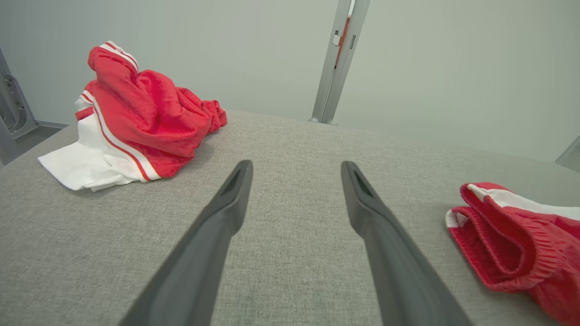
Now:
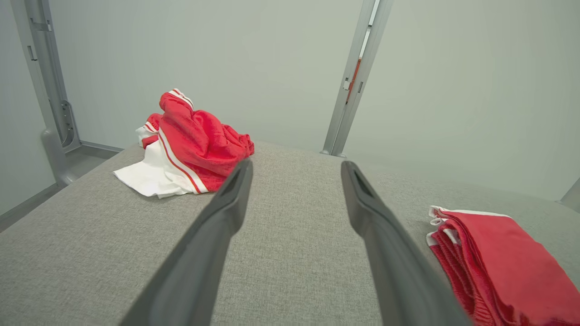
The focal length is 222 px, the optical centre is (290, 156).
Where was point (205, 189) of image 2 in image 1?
[155, 175]
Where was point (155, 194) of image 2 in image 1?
[85, 187]
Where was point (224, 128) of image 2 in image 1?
[178, 92]
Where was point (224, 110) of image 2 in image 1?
[195, 76]
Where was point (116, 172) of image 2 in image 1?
[41, 158]
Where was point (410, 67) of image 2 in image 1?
[410, 16]
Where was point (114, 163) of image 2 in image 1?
[45, 146]
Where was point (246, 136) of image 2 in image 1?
[214, 102]
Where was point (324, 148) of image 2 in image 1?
[313, 115]
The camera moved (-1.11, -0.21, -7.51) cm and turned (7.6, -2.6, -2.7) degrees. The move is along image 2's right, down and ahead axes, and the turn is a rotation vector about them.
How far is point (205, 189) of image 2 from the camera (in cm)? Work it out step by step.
Same point in image 1: (155, 175)
Lens distortion: small
With the camera's turn undone = (155, 175) rotated by (-7.6, 2.6, 2.7) degrees = (165, 198)
Parallax in x = 165 - 205 = -40 px
Pixels from centre = 165 - 290 = -125 px
Depth = (focal length * move right - pixels from centre * move ahead) / parallax = (222 * (-1.11) - (-125) * (-7.51)) / (-40) = (-246.42 - 938.75) / (-40) = -1185.17 / (-40) = 29.6 cm
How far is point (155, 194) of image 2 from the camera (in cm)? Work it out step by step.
Same point in image 1: (85, 187)
Lens distortion: too large to triangulate
Estimated depth ≈ 27.4 cm
